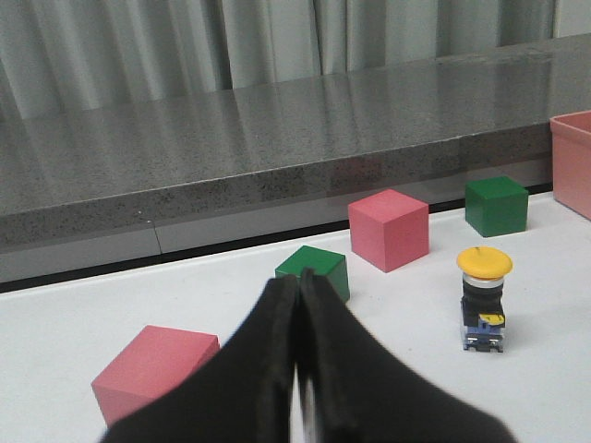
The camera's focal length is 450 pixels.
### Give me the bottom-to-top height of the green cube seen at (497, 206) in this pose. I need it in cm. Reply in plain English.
It's 5.0 cm tall.

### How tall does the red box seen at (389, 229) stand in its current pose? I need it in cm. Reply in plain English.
It stands 6.0 cm high.

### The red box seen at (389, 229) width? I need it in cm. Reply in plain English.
It's about 8.1 cm across.

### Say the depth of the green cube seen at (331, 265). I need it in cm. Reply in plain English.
Its depth is about 40.7 cm.

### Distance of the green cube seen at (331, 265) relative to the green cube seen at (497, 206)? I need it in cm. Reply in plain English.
Roughly 20.9 cm.

